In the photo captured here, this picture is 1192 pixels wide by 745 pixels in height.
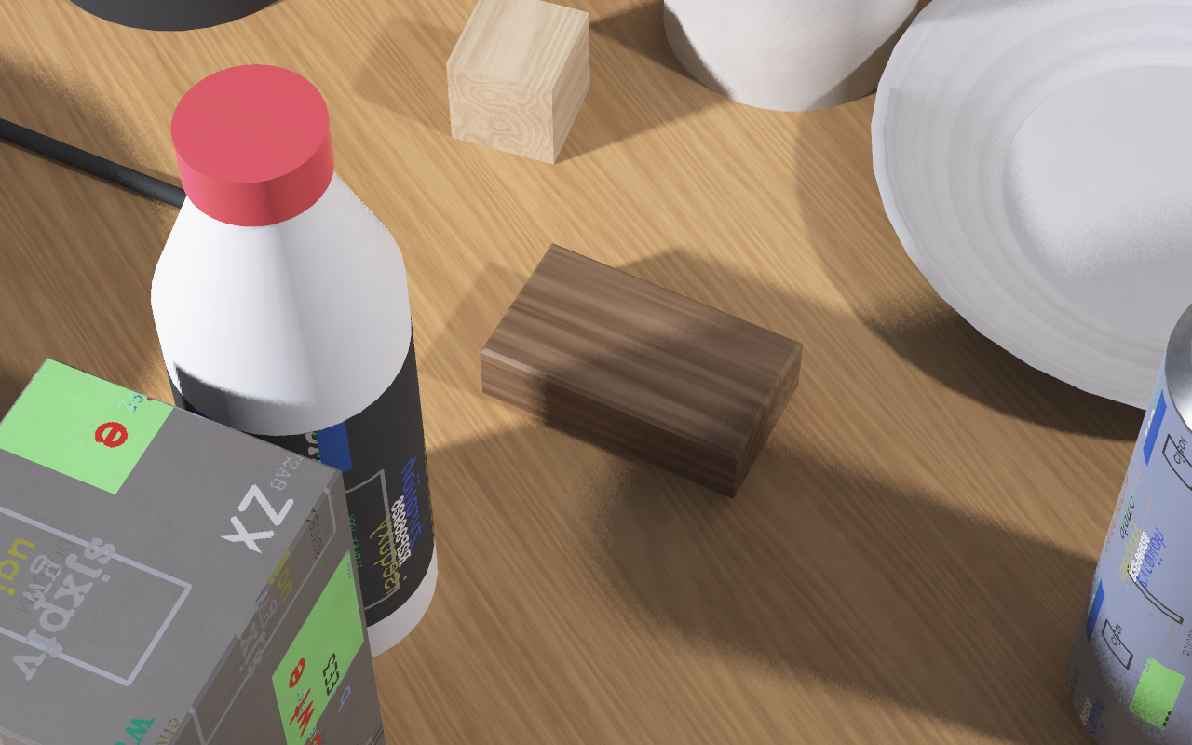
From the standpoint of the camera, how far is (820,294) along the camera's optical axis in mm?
653

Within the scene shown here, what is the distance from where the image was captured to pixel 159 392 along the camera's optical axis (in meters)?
0.64

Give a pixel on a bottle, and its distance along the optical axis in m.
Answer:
(299, 319), 0.486 m

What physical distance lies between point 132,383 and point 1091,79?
28.0 centimetres

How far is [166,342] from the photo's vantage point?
0.50m

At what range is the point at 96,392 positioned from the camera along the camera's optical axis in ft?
1.59

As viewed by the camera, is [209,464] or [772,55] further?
[772,55]

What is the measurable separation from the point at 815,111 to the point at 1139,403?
139 millimetres

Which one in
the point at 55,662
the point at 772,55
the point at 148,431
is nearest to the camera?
the point at 55,662

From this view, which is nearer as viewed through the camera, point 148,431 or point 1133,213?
point 148,431

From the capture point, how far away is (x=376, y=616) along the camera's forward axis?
576 millimetres

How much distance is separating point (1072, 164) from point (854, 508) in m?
0.13

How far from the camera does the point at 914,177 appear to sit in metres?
0.65

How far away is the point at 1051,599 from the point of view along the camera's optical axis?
0.60m

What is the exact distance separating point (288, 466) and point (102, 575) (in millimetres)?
41

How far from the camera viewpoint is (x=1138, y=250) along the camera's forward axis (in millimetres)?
657

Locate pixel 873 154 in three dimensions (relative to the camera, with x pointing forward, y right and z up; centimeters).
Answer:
(65.1, 7.4, 5.8)

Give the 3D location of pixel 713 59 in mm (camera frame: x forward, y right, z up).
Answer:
(685, 33, 88)
